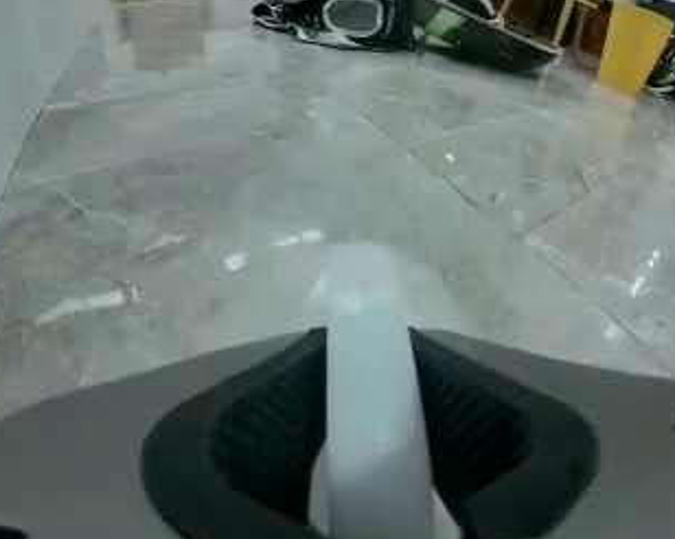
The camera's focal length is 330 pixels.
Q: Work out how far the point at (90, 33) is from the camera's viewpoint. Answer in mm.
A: 582 millimeters
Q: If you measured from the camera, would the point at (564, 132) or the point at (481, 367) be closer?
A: the point at (481, 367)
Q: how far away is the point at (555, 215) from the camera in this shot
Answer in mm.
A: 279 millimeters
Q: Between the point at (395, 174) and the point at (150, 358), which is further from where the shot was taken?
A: the point at (395, 174)
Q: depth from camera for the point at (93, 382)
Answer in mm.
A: 152 millimeters
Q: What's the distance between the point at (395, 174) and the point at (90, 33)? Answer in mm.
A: 876 millimeters
